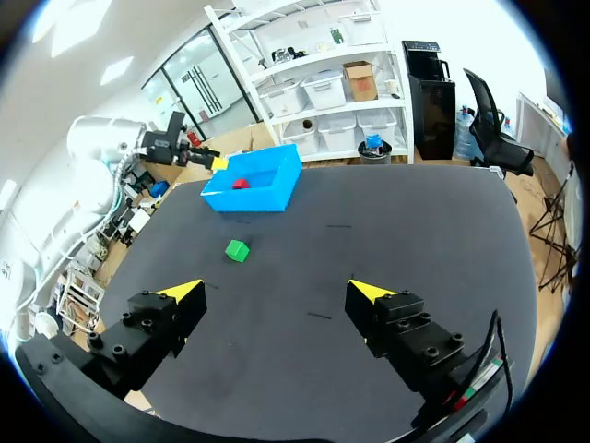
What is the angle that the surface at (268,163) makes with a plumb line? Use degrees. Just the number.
5
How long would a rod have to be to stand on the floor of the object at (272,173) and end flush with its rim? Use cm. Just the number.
6.9
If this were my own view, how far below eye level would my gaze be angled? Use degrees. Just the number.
45
